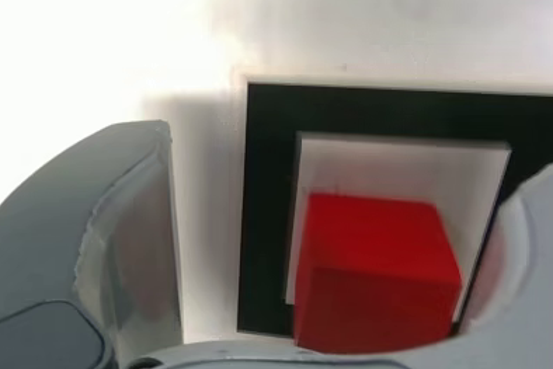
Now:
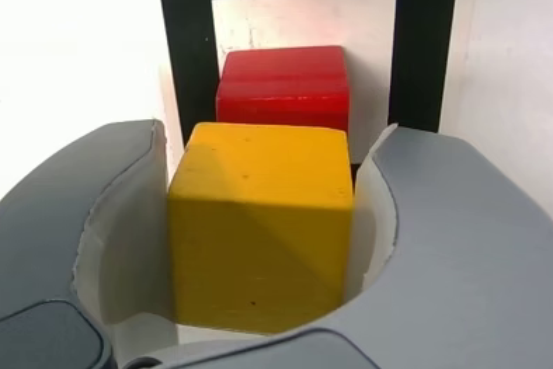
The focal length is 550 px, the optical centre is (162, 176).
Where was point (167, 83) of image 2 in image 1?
[234, 213]
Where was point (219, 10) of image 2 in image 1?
[307, 149]
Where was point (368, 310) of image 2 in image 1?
on the gripper
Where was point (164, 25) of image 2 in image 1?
[244, 157]
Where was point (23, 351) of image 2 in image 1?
on the gripper
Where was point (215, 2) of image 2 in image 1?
[305, 142]
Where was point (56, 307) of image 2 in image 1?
on the gripper
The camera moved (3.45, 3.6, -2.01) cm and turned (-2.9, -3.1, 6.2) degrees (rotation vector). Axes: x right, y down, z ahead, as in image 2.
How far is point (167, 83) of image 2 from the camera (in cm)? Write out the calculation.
Match in image 1: (234, 213)
Lens distortion: small
Corrected for the turn = (234, 213) rotated by (2.9, 3.1, -6.2) degrees = (266, 176)
Parallax in x = 266 - 167 = 99 px
Pixels from centre = 266 - 162 = 104 px
Depth = (focal length · move right - pixels from centre · move ahead) / parallax = (550 · 3.45 - 104 · (-2.01)) / 99 = (1897.5 - (-209.04)) / 99 = 2106.54 / 99 = 21.3 cm
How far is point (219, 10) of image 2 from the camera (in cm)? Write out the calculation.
Match in image 1: (307, 149)
Lens distortion: small
Corrected for the turn = (307, 149) rotated by (2.9, 3.1, -6.2) degrees = (335, 103)
Parallax in x = 335 - 219 = 116 px
Pixels from centre = 335 - 162 = 173 px
Depth = (focal length · move right - pixels from centre · move ahead) / parallax = (550 · 3.45 - 173 · (-2.01)) / 116 = (1897.5 - (-347.73)) / 116 = 2245.23 / 116 = 19.4 cm
